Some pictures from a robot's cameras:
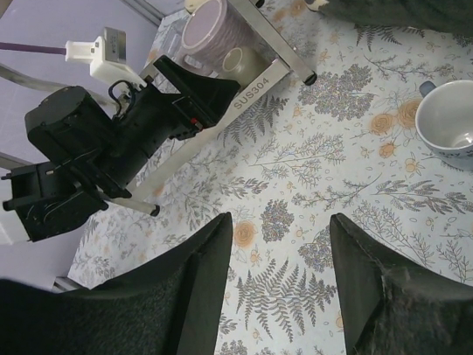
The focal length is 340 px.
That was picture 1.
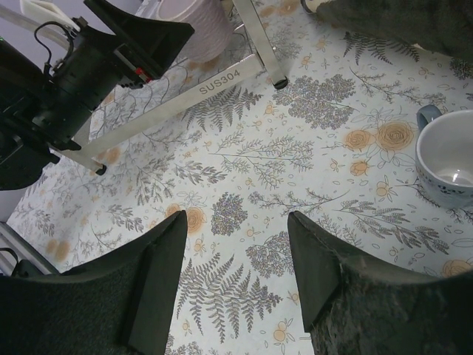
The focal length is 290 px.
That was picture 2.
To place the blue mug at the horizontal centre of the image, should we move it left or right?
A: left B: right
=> A
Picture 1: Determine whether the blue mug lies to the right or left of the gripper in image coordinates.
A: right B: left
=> A
